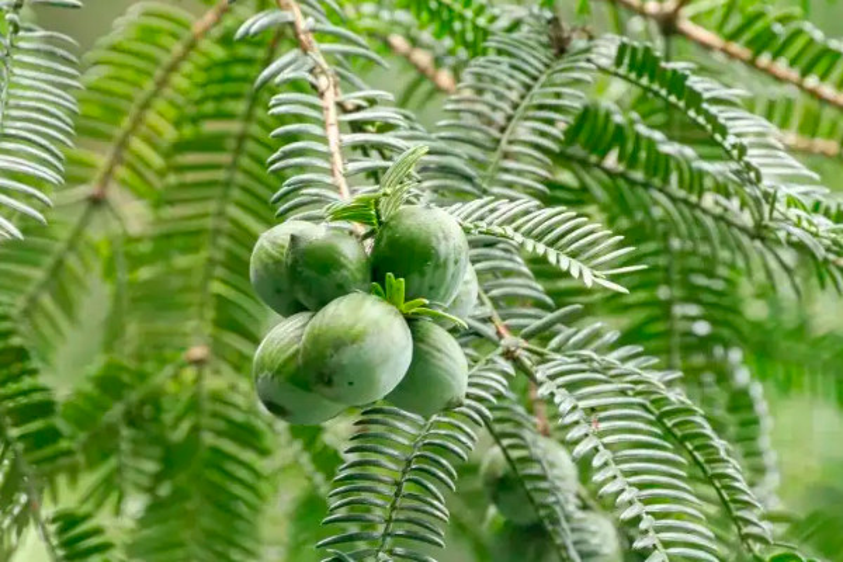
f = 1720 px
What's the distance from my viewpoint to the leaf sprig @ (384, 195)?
35.7 cm
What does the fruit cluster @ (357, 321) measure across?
4.9 cm
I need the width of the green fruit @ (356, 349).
2.3 cm
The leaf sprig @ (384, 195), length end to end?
2.5 cm
